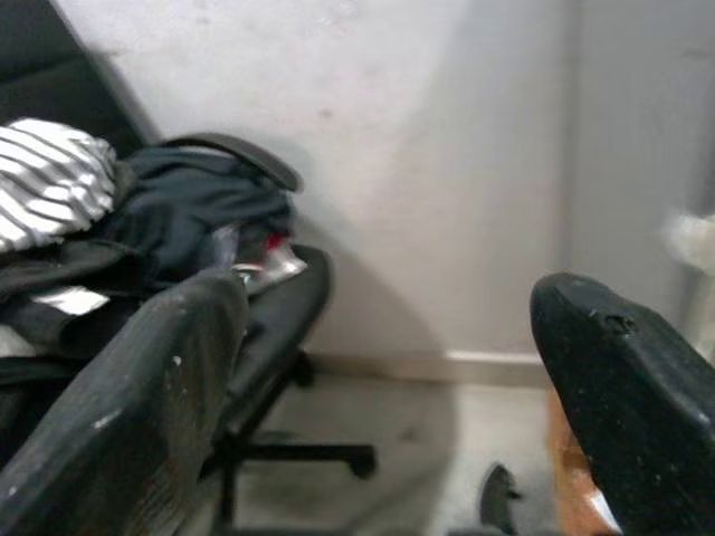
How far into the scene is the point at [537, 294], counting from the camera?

3.8 inches

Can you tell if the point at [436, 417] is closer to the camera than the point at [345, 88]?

no

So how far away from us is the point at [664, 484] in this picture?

2.4 inches

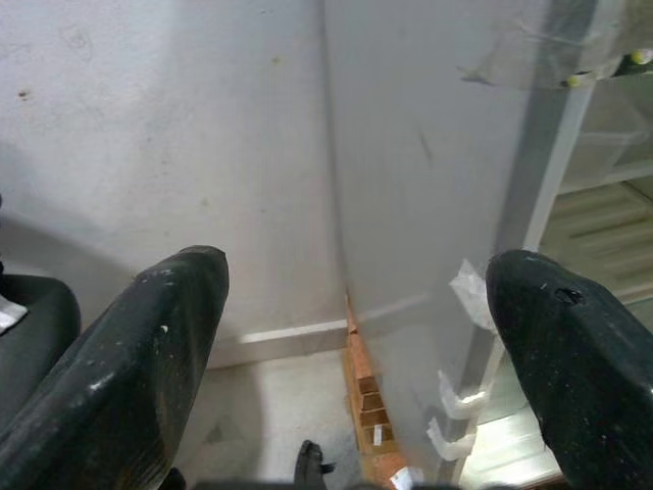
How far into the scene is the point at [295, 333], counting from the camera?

35.7 inches

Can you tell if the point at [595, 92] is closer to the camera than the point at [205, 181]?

yes

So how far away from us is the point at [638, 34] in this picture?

6.0 inches

